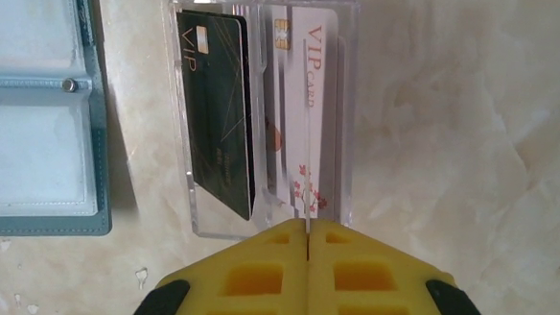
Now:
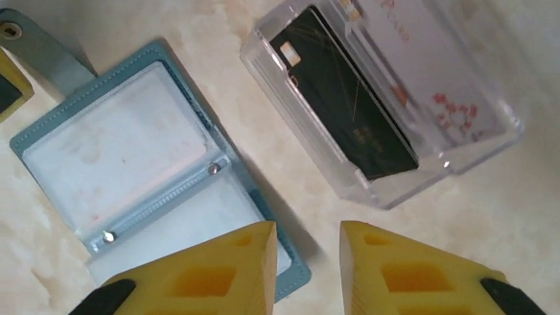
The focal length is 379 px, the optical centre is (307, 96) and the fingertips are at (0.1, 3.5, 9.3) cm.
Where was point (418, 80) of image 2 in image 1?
[297, 144]
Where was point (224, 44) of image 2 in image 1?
out of view
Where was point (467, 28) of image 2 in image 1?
[389, 112]
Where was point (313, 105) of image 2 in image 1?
[194, 99]
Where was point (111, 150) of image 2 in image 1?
out of view
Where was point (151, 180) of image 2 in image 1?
out of view
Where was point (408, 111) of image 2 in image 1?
[276, 158]
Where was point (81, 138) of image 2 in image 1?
out of view
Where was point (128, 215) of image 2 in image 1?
out of view
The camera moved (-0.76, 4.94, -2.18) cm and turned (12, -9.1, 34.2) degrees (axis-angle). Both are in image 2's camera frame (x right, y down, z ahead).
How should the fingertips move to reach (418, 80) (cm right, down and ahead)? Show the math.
Match in image 1: (297, 144)
Lens distortion: small
With the camera's turn undone = (297, 144) rotated by (-12, 9.1, -34.2) degrees = (410, 204)
Parallax in y = 204 - 80 = 124 px
Pixels from centre = 204 - 96 = 108 px
Depth = (focal length * move down - pixels from centre * move ahead) / parallax = (379 * 4.94 - 108 * (-2.18)) / 124 = (1872.26 - (-235.44)) / 124 = 2107.7 / 124 = 17.0 cm
Right of the camera = (x - centre x) * depth / focal length = (418 - 307) * 17.0 / 379 = 5.0 cm
Down from the camera = (y - centre y) * depth / focal length = (80 - 96) * 17.0 / 379 = -0.7 cm
Offset = (right, down, depth) - fingertips = (5.0, -0.7, 17.0) - (0.1, 3.5, 9.3) = (4.9, -4.2, 7.7) cm
Between the fingers? no
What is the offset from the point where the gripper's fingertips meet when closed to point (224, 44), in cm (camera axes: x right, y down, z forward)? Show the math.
Match in image 1: out of view, so can't triangulate
Depth ~ 21.1 cm
Right of the camera = (x - centre x) * depth / focal length = (224 - 307) * 21.1 / 379 = -4.6 cm
Down from the camera = (y - centre y) * depth / focal length = (44 - 96) * 21.1 / 379 = -2.9 cm
Offset = (right, down, depth) - fingertips = (-4.6, -2.9, 21.1) - (0.1, 3.5, 9.3) = (-4.7, -6.4, 11.8) cm
Between the fingers? no
